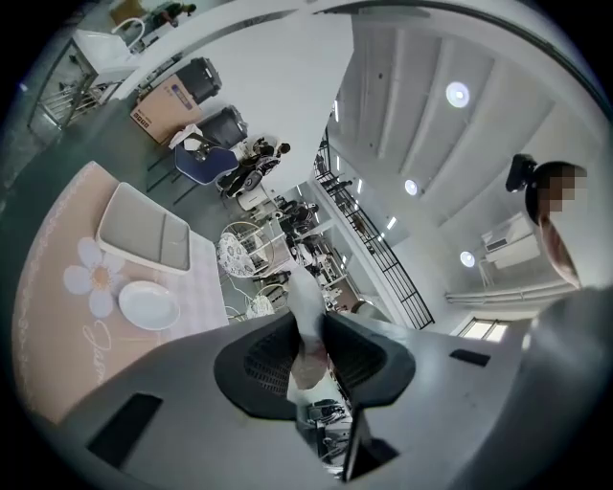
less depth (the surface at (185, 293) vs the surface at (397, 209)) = the surface at (185, 293)
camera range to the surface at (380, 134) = 16 feet
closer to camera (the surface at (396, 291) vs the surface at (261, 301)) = the surface at (261, 301)
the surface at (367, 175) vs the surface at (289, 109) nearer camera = the surface at (289, 109)
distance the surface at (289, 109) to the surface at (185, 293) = 11 feet
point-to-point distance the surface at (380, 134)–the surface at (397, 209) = 10 feet
